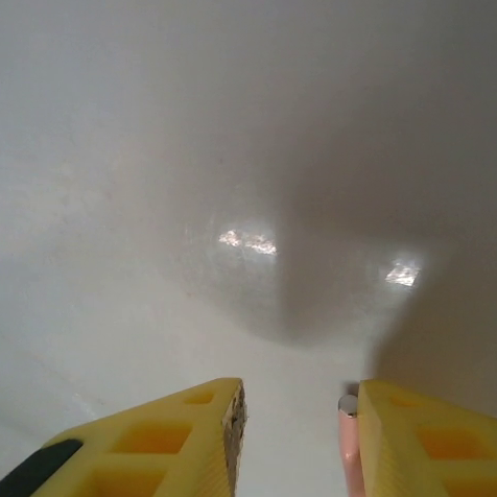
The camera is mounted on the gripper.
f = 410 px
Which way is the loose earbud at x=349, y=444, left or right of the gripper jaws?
Right, that's it.

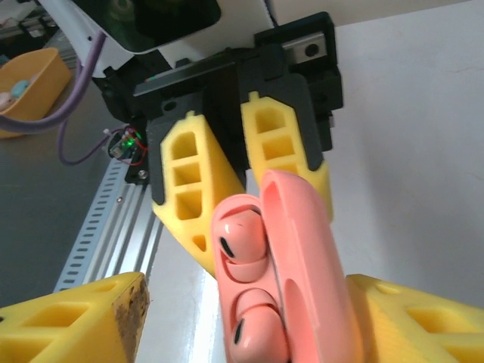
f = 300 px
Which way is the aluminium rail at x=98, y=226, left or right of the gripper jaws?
Left, that's it.

